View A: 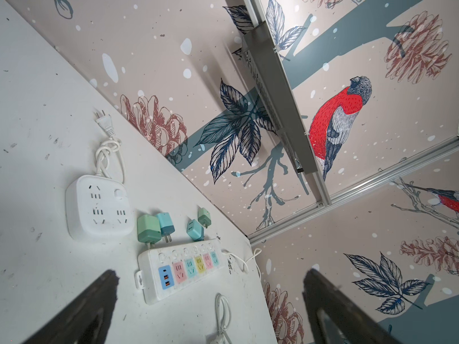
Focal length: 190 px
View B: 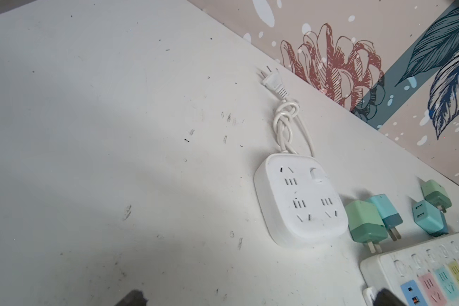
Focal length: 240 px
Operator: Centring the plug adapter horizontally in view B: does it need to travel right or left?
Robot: left
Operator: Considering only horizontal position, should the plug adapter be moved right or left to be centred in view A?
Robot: right
